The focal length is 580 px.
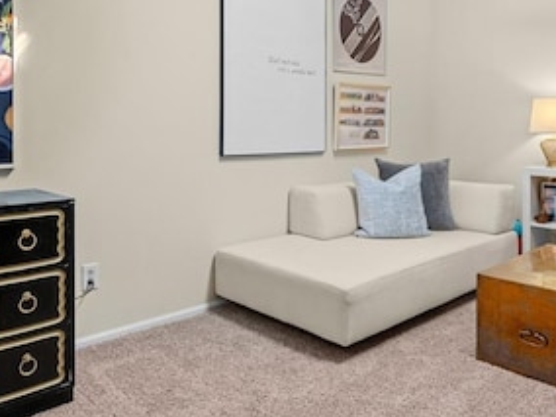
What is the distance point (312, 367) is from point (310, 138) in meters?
1.60

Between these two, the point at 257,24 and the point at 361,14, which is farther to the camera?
the point at 361,14

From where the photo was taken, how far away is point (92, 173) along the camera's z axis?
8.97 feet

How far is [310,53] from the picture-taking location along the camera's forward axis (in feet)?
12.1

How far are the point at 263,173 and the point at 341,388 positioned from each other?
4.78 ft

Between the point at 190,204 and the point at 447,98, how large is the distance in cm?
259

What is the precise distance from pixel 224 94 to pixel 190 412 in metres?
1.69

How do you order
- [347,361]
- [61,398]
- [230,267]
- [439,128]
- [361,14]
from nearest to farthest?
1. [61,398]
2. [347,361]
3. [230,267]
4. [361,14]
5. [439,128]

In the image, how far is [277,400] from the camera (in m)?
2.36

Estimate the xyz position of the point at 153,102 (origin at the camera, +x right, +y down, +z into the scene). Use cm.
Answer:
(-64, -55, 293)

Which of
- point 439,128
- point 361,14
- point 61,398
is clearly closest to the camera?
point 61,398

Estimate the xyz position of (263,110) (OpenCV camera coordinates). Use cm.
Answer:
(-9, -60, 345)

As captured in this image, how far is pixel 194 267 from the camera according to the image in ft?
10.6

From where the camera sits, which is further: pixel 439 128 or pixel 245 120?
pixel 439 128

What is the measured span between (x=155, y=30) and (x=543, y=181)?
286 cm

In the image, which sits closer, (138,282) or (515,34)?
(138,282)

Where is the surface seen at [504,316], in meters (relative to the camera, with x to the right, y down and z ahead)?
(0.97, 0.45, 2.63)

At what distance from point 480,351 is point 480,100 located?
248 centimetres

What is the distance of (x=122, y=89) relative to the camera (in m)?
2.79

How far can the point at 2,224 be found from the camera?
2.06 meters

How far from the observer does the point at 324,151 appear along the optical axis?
3.91m

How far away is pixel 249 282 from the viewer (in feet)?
10.2

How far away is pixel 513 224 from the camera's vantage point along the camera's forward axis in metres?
4.06
